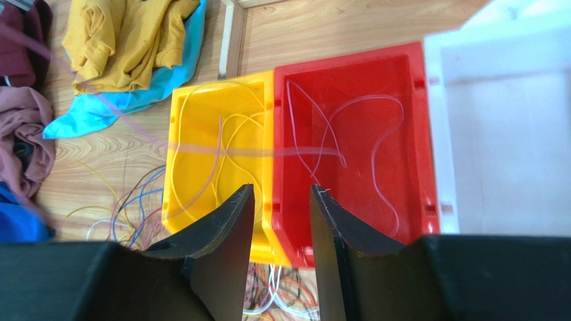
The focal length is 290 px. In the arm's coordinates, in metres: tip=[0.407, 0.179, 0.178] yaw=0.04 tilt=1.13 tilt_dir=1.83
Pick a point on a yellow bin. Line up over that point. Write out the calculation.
Yellow bin: at (221, 84)
Where the gripper would land: (347, 204)
Gap right in the picture ≈ -0.100 m
Gap up in the picture ≈ 0.115 m
Picture right, in the arm's axes = (cos(yaw), sin(yaw)) = (cos(0.04), sin(0.04)) = (0.999, 0.040)
Picture up, in the arm's axes = (-sin(yaw), cos(yaw)) = (-0.040, 0.999)
Move = gap right × picture right + gap up × picture up = -0.100 × (0.999, 0.040) + 0.115 × (-0.040, 0.999) = (-0.105, 0.111) m
Goal = tip + move = (0.407, 0.179) + (-0.105, 0.111) = (0.302, 0.290) m
Distance to move = √((-0.105)² + 0.111²) = 0.153 m
Lined up to begin with (within 0.02 m)? 0.153 ≥ 0.02, so no
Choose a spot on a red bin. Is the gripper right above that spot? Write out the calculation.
Red bin: at (348, 59)
Where the gripper would land: (347, 204)
Gap right in the picture ≈ 0.024 m
Gap up in the picture ≈ 0.113 m
Picture right, in the arm's axes = (cos(yaw), sin(yaw)) = (cos(0.04), sin(0.04)) = (0.999, 0.040)
Picture up, in the arm's axes = (-sin(yaw), cos(yaw)) = (-0.040, 0.999)
Move = gap right × picture right + gap up × picture up = 0.024 × (0.999, 0.040) + 0.113 × (-0.040, 0.999) = (0.019, 0.114) m
Goal = tip + move = (0.407, 0.179) + (0.019, 0.114) = (0.426, 0.293) m
Distance to move = √(0.019² + 0.114²) = 0.116 m
Lined up (within 0.02 m)? 0.116 ≥ 0.02, so no
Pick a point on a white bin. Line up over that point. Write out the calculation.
White bin: at (509, 147)
Where the gripper would land: (347, 204)
Gap right in the picture ≈ 0.139 m
Gap up in the picture ≈ 0.044 m
Picture right, in the arm's axes = (cos(yaw), sin(yaw)) = (cos(0.04), sin(0.04)) = (0.999, 0.040)
Picture up, in the arm's axes = (-sin(yaw), cos(yaw)) = (-0.040, 0.999)
Move = gap right × picture right + gap up × picture up = 0.139 × (0.999, 0.040) + 0.044 × (-0.040, 0.999) = (0.137, 0.050) m
Goal = tip + move = (0.407, 0.179) + (0.137, 0.050) = (0.544, 0.229) m
Distance to move = √(0.137² + 0.050²) = 0.146 m
Lined up to begin with (within 0.02 m)? 0.146 ≥ 0.02, so no
